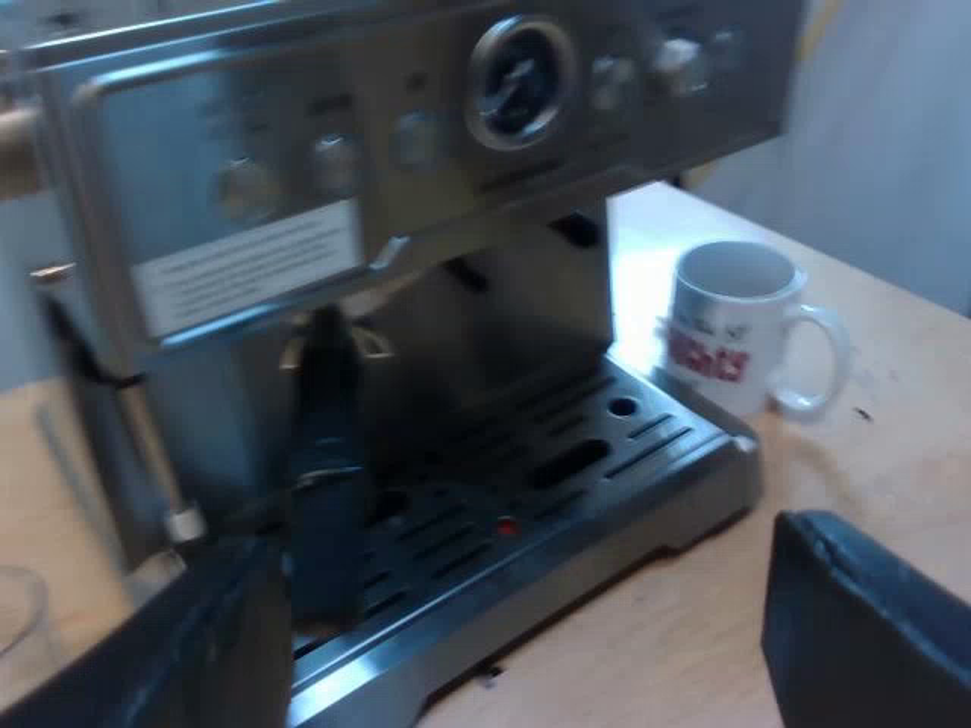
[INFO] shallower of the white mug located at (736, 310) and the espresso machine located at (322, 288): the espresso machine
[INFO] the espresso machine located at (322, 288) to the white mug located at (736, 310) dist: 324 mm
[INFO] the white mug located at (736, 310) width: 107 mm
